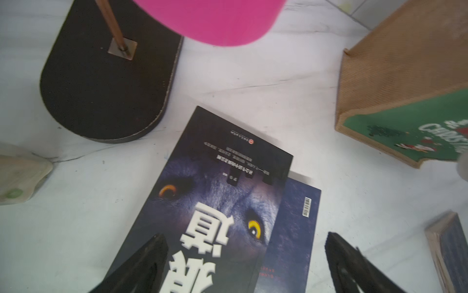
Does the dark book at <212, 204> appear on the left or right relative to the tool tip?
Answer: Left.
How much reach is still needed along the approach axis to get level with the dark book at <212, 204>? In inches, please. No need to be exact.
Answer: 3 inches.
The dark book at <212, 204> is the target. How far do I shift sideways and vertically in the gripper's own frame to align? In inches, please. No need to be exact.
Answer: 1 inch left, then 2 inches down.
